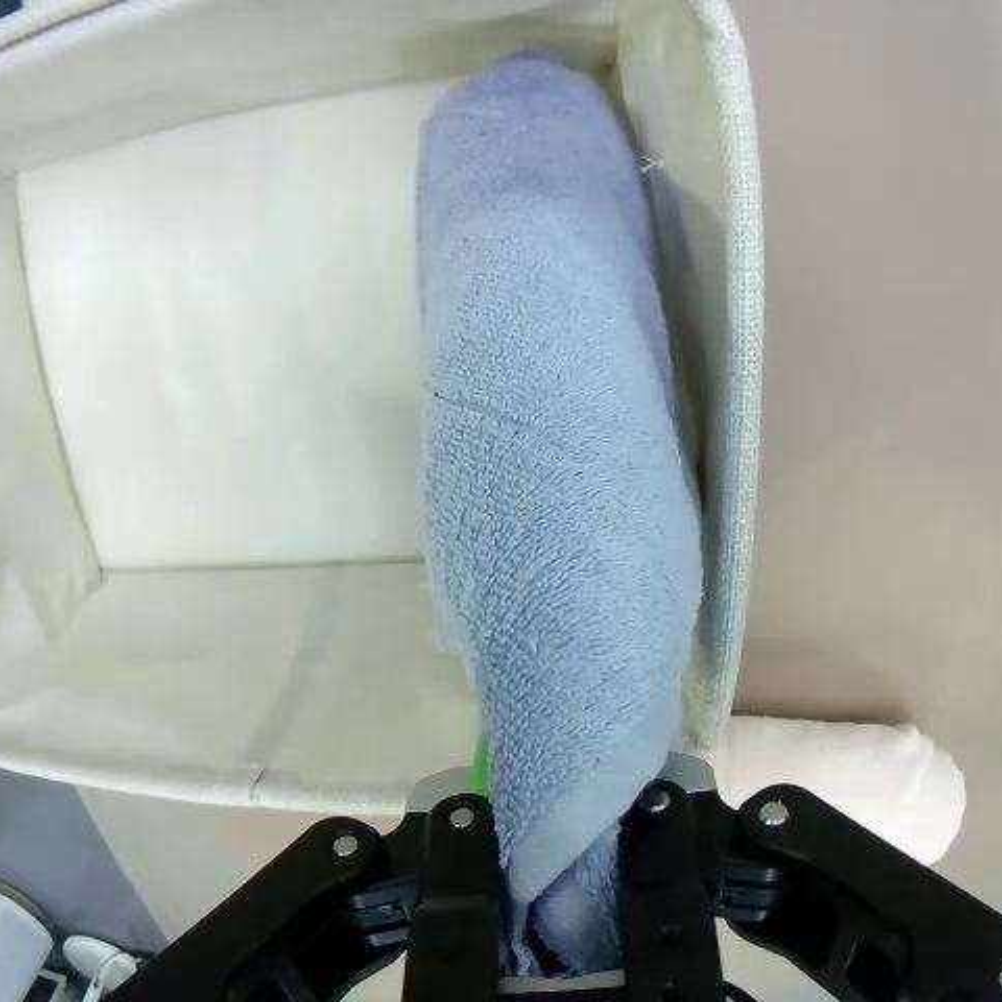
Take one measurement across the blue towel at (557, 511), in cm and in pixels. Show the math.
Real span ≈ 4.6 cm
Endpoints: (429, 517), (696, 506)
Span in pixels = sqrt((696 - 429)^2 + (517 - 506)^2) = 267 px
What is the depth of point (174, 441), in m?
0.318
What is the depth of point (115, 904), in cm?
202.7
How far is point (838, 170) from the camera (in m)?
0.251
